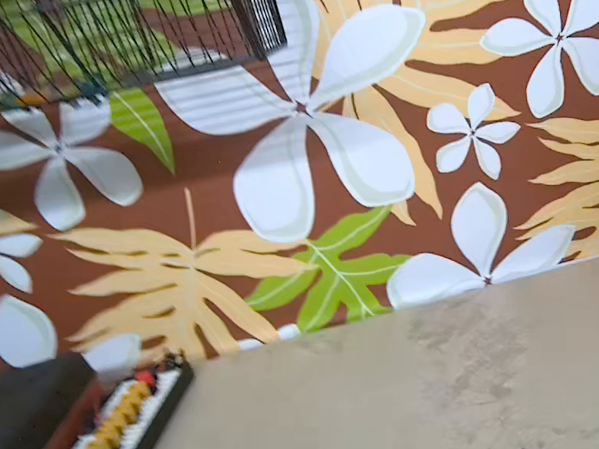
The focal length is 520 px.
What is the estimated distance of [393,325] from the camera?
54.9cm

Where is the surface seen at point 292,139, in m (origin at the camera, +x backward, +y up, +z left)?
(-0.563, 0.082, 0.001)

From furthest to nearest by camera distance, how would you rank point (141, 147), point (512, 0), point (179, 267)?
point (179, 267)
point (141, 147)
point (512, 0)

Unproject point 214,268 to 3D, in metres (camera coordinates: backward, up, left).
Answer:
(-0.623, -0.044, 0.081)

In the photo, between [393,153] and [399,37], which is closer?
[399,37]

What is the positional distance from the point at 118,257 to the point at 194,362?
5.38 inches

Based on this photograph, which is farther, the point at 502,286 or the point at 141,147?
the point at 141,147

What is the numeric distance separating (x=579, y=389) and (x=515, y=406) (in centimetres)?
5.2

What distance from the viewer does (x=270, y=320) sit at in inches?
25.02

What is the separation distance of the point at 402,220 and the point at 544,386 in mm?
241

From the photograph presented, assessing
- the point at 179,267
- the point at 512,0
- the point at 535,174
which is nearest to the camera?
the point at 512,0

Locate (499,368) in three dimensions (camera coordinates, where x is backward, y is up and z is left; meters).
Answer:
(-0.423, -0.117, -0.170)

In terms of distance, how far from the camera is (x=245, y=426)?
19.12 inches

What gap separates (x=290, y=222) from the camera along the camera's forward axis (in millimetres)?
593

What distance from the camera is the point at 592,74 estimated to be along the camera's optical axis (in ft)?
1.602

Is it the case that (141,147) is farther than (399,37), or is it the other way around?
(141,147)

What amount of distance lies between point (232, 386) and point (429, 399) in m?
0.205

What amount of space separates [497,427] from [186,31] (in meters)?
0.418

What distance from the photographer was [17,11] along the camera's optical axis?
21.70 inches

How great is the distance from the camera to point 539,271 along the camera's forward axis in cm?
56.9

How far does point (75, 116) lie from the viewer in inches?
23.16

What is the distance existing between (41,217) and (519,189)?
491 millimetres

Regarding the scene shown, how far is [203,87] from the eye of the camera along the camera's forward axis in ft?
1.836
